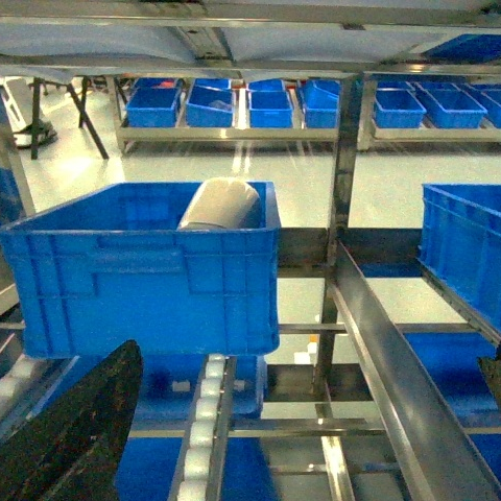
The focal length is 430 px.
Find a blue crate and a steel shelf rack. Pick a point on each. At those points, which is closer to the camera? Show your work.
Blue crate: at (146, 271), depth ≈ 47.4 cm
Steel shelf rack: at (340, 179), depth ≈ 85.0 cm
Compare the depths: 47.4 < 85.0
Answer: blue crate
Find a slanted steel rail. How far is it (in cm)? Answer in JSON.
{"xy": [387, 366], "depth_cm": 52.1}
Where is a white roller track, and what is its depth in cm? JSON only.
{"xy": [206, 416], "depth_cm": 44.2}
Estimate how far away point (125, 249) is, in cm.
46.8
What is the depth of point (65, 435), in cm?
7.0
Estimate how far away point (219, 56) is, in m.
0.506
